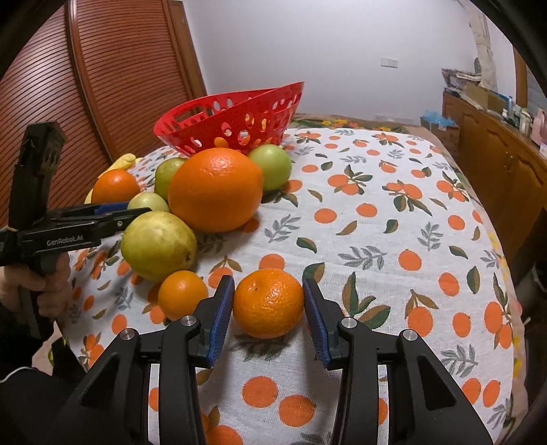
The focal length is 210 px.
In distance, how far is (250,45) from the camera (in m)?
1.530

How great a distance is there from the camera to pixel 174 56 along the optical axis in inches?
35.82

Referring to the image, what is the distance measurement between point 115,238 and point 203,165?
0.636ft

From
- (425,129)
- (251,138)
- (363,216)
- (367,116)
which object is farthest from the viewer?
(367,116)

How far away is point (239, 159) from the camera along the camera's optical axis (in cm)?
16.6

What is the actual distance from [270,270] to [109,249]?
236 millimetres

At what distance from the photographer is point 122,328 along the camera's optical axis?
0.136 metres

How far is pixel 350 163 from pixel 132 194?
0.295 meters

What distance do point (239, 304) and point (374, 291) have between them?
90mm

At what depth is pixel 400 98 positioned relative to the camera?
144.5 cm

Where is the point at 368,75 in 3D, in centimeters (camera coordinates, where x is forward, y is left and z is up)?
(142.2, -93.9, 140.5)

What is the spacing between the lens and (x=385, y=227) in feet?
0.538

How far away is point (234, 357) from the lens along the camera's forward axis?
0.114m

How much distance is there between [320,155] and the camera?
28.0cm

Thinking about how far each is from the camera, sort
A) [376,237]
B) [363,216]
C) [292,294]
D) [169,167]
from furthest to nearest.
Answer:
[169,167]
[363,216]
[376,237]
[292,294]

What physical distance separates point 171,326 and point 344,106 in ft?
7.314

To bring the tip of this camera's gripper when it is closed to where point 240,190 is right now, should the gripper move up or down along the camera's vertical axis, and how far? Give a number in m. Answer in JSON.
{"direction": "up", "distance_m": 0.064}

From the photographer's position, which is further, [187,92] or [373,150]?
[187,92]

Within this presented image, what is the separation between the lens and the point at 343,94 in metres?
1.656

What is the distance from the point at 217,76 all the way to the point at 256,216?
2.418 meters

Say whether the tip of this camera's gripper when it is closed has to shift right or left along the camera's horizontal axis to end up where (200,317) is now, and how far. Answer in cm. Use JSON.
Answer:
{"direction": "left", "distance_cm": 3.0}

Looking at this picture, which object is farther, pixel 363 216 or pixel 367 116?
pixel 367 116

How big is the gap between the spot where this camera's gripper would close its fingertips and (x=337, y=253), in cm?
6.2

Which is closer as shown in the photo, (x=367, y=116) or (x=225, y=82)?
(x=367, y=116)

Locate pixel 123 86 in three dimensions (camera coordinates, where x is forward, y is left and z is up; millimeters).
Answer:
(683, 719, 697)

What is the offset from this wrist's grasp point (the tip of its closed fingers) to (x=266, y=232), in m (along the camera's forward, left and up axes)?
(0.060, 0.002, 0.031)

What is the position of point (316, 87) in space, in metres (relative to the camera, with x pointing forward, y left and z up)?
(1.699, -0.478, 1.363)
